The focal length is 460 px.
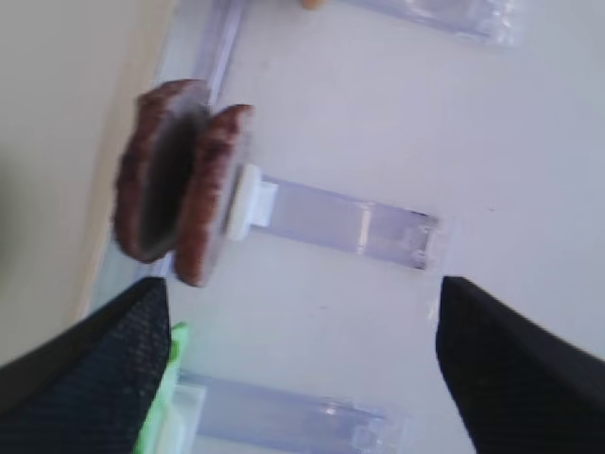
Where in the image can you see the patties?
(181, 181)

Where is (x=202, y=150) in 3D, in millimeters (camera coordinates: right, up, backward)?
(-41, 25, -186)

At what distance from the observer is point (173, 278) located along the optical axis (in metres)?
0.282

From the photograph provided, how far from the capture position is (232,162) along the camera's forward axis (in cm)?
19.6

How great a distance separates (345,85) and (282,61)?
4.1 cm

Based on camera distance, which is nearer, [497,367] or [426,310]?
[497,367]

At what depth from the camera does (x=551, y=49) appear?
28.6cm

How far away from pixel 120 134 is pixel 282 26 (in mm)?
116

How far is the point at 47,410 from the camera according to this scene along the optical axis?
0.068 meters

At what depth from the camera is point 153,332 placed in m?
0.110

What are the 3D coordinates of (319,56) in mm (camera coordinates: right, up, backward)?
(9, 94, -279)

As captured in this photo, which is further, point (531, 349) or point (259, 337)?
point (259, 337)

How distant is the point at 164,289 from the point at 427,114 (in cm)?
21.4

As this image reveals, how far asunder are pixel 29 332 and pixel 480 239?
27.7 cm

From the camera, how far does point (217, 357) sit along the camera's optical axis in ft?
0.930

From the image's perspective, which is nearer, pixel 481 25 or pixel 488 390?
pixel 488 390

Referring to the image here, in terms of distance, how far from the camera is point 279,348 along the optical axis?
0.937 feet

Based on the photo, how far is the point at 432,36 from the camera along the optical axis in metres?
0.282
